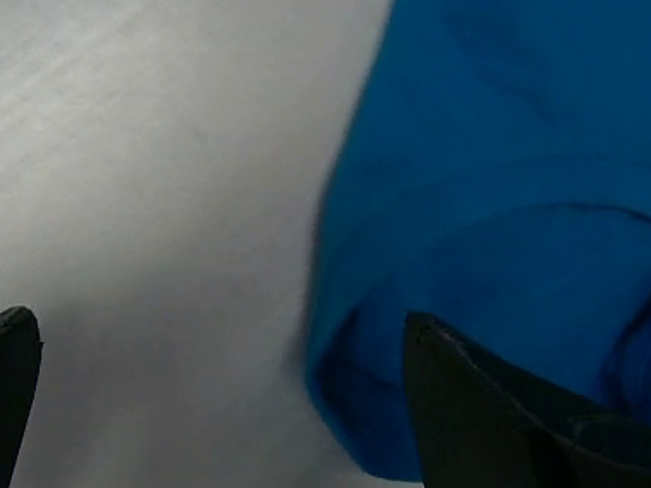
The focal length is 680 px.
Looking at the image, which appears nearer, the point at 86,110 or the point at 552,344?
the point at 86,110

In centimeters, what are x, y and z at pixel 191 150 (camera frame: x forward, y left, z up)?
(19.8, 4.0, 2.8)

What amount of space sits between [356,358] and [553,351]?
69 mm

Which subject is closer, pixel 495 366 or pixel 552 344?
pixel 495 366

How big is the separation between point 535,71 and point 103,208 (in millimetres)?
142

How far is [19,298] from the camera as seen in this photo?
0.185 meters

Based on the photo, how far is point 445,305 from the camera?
0.217m

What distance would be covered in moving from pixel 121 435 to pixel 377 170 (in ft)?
0.367

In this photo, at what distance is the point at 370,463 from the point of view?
0.200 metres

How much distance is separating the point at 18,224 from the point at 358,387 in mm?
111

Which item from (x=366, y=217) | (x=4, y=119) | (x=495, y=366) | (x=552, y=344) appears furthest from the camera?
(x=552, y=344)

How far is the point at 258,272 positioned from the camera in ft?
0.681

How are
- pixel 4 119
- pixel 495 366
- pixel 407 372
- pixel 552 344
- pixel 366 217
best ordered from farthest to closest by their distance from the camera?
pixel 552 344 → pixel 366 217 → pixel 4 119 → pixel 407 372 → pixel 495 366

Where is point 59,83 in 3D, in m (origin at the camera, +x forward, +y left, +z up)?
(0.184, 0.076, 0.046)

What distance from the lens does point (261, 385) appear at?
0.211 meters

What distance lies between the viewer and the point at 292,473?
216 millimetres

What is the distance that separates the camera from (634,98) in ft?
0.780

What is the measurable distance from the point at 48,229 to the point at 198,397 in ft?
0.223

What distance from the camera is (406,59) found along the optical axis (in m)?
0.213

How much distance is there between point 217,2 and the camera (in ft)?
0.647

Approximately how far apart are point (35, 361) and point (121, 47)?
0.313 feet

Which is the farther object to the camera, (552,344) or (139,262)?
(552,344)

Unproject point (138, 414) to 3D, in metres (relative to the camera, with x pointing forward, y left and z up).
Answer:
(0.198, 0.057, -0.052)
